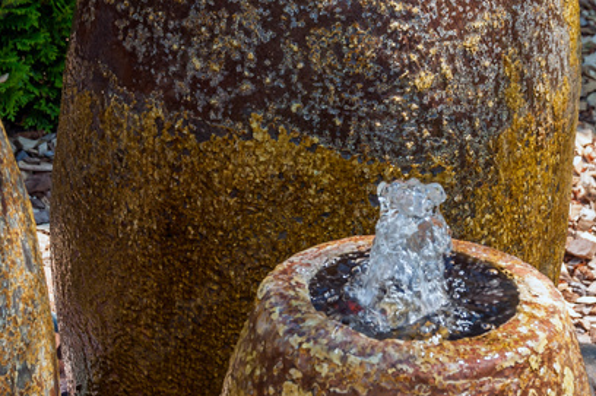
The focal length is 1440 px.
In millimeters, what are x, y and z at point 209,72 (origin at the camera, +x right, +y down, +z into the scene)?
(-150, -214, 2433)

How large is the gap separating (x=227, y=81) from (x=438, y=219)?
56 cm

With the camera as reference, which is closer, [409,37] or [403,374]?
[403,374]

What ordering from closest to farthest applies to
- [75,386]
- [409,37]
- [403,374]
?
[403,374], [409,37], [75,386]

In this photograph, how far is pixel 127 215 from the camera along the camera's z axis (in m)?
2.63

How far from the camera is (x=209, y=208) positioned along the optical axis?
2.54 metres

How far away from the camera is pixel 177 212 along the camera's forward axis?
2566 mm

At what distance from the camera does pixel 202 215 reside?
2.55 m

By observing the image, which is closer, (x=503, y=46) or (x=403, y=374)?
(x=403, y=374)

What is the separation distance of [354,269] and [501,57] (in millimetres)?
627

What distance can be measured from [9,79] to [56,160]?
6.28 feet

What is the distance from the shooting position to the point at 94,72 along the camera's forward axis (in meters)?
2.61

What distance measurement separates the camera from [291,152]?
2.45m

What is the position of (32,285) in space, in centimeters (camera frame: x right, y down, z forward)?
(-39, 13, 214)

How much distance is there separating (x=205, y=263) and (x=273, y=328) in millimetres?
679

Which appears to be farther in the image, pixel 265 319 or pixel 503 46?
pixel 503 46

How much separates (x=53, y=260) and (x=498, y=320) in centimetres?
132

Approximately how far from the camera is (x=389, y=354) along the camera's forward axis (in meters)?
1.85

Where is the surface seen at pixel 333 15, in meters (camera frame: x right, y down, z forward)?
(0.06, -0.30, 2.38)

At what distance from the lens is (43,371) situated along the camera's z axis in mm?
2190

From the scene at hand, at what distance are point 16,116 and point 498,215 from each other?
9.05 ft

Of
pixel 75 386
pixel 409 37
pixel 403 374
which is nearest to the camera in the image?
pixel 403 374

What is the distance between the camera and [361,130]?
2438 millimetres
